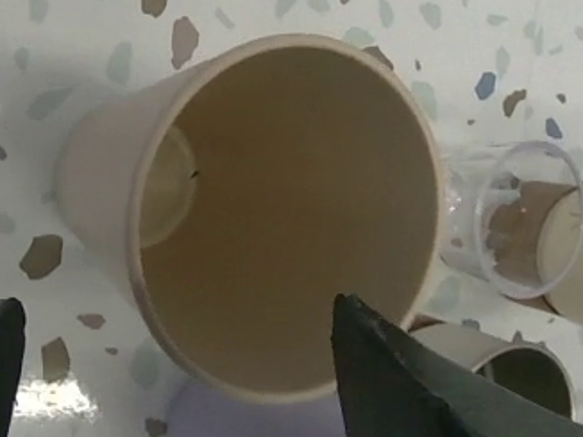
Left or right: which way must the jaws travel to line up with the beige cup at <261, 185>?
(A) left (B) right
B
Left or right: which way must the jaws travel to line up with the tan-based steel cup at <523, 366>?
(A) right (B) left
A
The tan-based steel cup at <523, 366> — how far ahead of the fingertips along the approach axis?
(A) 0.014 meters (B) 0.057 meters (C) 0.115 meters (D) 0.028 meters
B
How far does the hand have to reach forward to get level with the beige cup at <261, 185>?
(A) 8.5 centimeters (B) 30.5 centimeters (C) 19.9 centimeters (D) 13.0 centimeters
A
